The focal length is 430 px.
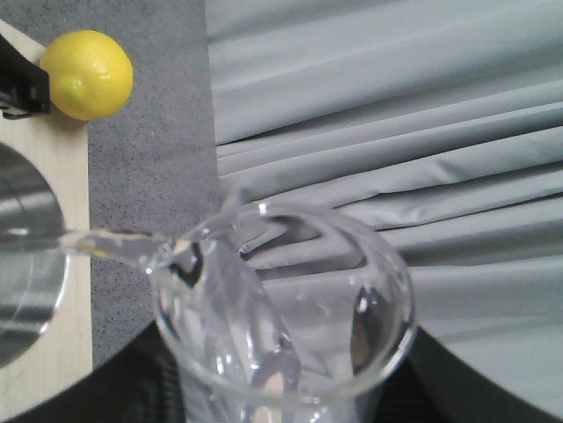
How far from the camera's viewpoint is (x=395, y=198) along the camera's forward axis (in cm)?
63.4

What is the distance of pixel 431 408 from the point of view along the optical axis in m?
0.07

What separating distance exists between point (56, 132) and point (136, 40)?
240mm

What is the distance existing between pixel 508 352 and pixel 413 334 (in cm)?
61.3

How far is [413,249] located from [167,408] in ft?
1.85

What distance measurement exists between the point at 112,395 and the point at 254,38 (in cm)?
79.2

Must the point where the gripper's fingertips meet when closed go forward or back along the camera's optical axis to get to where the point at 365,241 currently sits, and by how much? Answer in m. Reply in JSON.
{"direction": "forward", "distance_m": 0.028}

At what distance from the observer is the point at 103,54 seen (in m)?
0.33

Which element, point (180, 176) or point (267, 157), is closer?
point (180, 176)

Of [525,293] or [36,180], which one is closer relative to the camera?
[36,180]

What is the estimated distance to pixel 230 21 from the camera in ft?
2.58

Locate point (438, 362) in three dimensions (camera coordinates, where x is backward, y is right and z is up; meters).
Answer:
(-0.079, 0.028, -0.029)

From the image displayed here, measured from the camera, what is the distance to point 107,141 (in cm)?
44.7

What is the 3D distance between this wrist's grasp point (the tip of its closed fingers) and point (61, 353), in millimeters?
270

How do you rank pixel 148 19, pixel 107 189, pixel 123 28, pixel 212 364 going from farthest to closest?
1. pixel 148 19
2. pixel 123 28
3. pixel 107 189
4. pixel 212 364

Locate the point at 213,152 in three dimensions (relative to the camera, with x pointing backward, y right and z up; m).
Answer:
(-0.716, -0.119, 0.082)

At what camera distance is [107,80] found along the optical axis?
325 mm

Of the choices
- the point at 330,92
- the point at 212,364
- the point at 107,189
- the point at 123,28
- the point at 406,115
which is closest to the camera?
the point at 212,364

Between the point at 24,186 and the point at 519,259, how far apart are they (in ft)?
2.06

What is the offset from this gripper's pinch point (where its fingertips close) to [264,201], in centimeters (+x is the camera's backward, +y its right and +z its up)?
(-58.9, -3.4, 3.3)

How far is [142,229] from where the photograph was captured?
0.48m

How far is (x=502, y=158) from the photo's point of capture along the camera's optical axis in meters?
0.60

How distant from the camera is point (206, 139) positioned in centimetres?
70.1

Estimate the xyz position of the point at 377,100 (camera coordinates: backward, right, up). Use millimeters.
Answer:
(-697, 150, 163)

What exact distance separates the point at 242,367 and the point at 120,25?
1.693ft

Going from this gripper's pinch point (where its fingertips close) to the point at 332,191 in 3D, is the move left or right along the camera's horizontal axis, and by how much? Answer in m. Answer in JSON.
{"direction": "right", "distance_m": 0.070}

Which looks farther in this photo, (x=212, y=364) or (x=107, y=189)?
(x=107, y=189)
